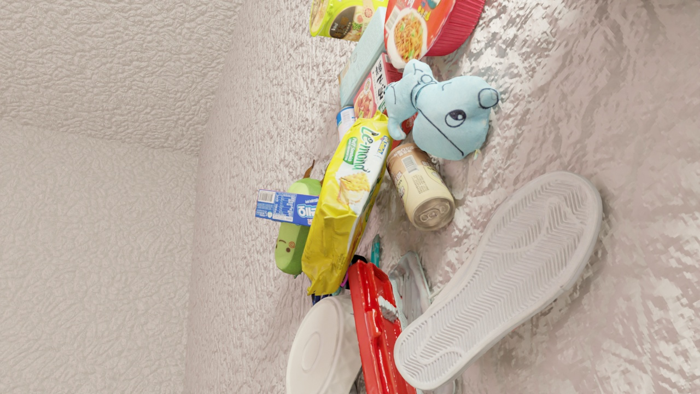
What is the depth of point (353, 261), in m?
0.782
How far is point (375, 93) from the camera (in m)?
0.764
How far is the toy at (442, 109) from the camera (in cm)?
61.0
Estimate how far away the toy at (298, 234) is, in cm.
98.8
